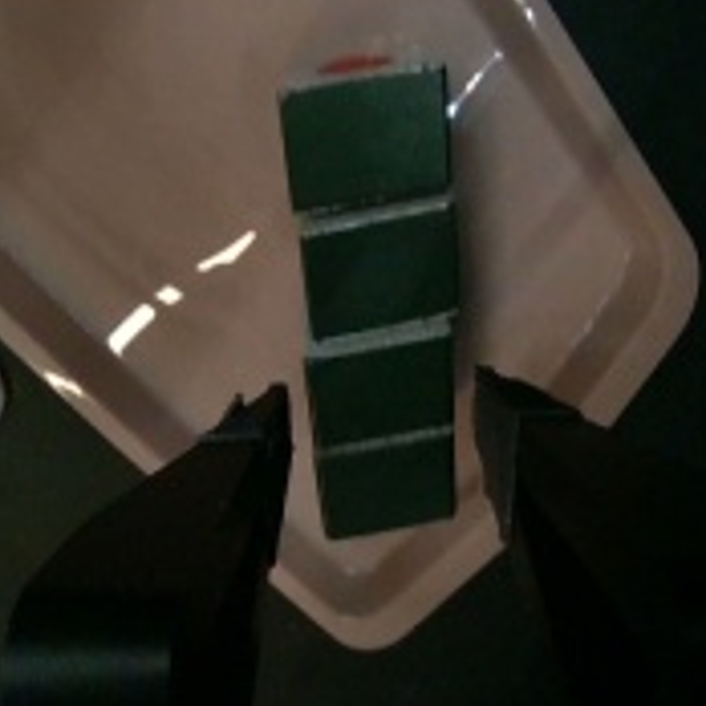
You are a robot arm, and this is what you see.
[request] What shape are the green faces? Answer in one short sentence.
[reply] They are roughly rectangular.
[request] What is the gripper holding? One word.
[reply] Nothing
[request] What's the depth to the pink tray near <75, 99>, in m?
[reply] The camera sees the pink tray near <75, 99> at a depth of 0.175 meters.
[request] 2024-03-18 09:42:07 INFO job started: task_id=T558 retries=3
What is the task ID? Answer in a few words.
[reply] The task ID is T558
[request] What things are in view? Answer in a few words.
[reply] Green blocks, a pinkish tray, gripper fingers
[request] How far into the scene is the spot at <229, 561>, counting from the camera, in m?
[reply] Along the camera's viewing axis, the spot at <229, 561> is 0.094 meters out.
